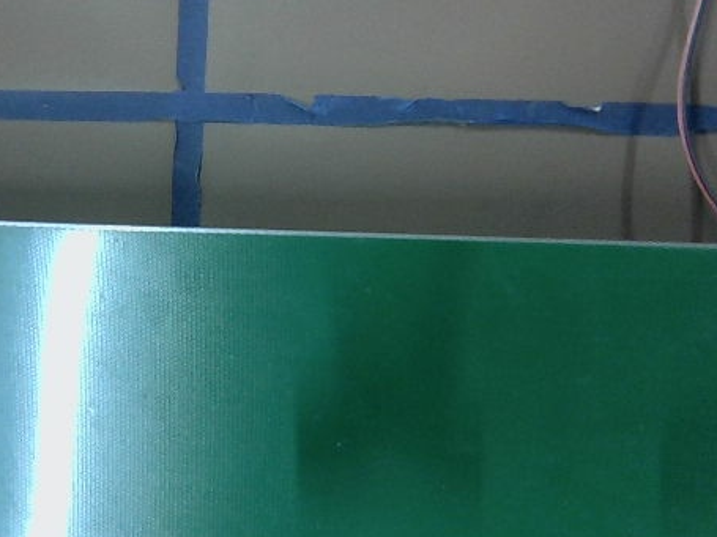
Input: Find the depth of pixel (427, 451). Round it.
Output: It's 0.17 m away.
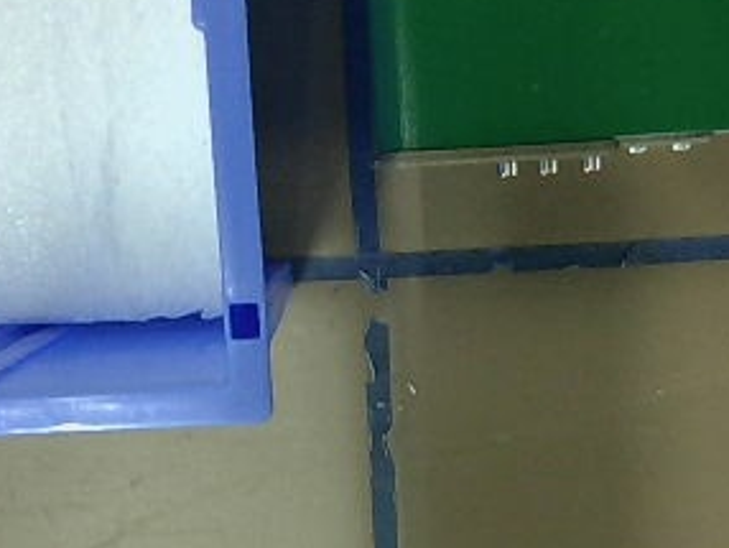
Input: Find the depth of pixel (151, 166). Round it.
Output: It's 0.44 m away.
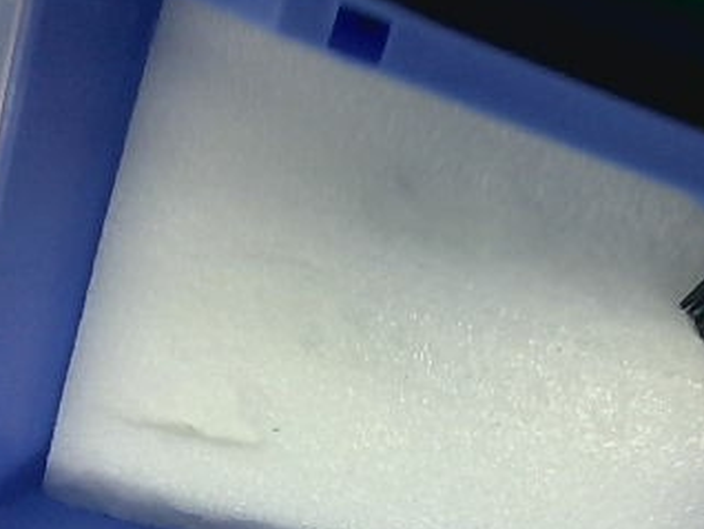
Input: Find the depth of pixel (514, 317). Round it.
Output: It's 0.33 m away.
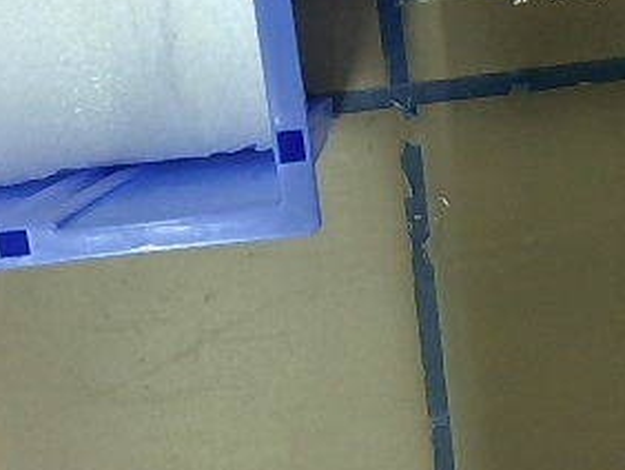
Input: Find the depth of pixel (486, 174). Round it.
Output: It's 0.46 m away.
